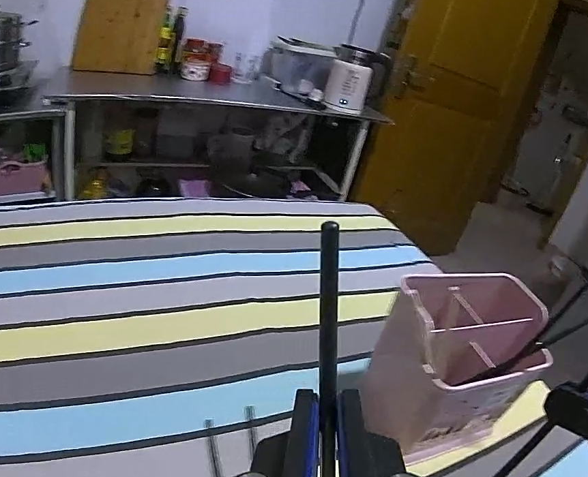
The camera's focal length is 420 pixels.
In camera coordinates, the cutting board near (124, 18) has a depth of 130.2 centimetres.
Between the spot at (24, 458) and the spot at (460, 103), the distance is 192.8 centimetres.
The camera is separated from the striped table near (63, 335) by 36.7 centimetres.
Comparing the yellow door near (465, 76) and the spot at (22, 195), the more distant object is the yellow door near (465, 76).
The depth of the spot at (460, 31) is 150.6 centimetres.
